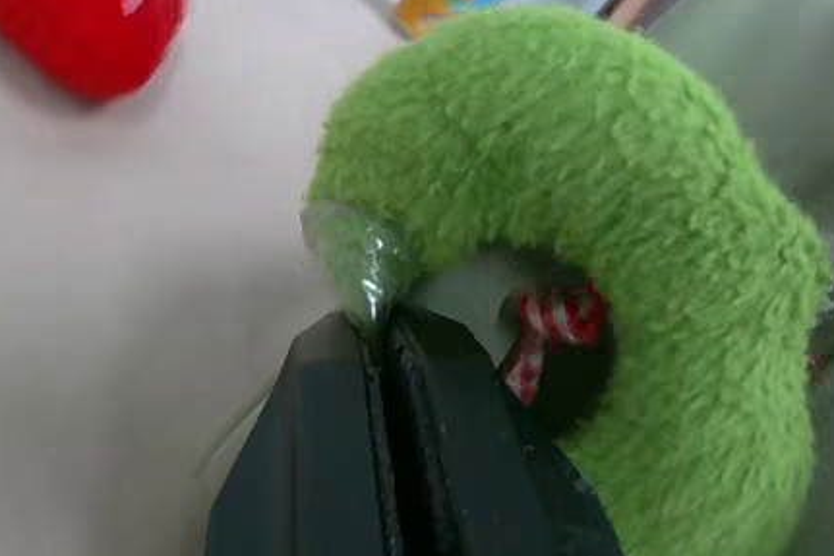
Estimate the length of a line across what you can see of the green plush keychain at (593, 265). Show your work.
Real size ≈ 7.4 cm
Edge pixels: (388, 54), (807, 486)
Size in the image = √((807 − 388)² + (486 − 54)²) = 602 px
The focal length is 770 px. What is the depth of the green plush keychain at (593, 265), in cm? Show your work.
Distance from the camera = focal length × real size / size in the image = 770 × 7.4 / 602 = 9.5 cm
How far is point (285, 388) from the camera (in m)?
0.075
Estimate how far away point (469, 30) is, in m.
0.092
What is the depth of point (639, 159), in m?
0.084
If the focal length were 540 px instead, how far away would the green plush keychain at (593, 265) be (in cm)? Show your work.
Distance from the camera = focal length × real size / size in the image = 540 × 7.4 / 602 = 6.6 cm
